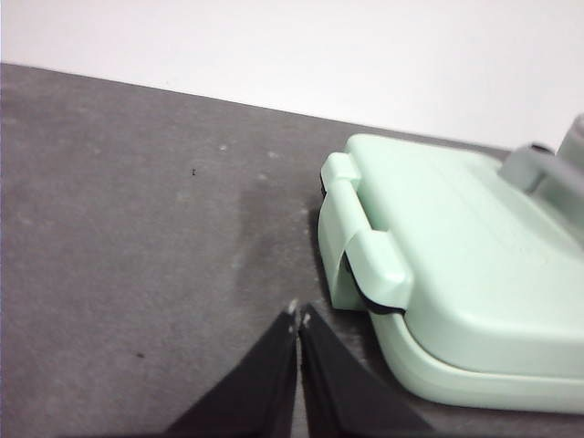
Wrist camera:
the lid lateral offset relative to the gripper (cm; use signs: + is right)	11.1
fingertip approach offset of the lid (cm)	12.3
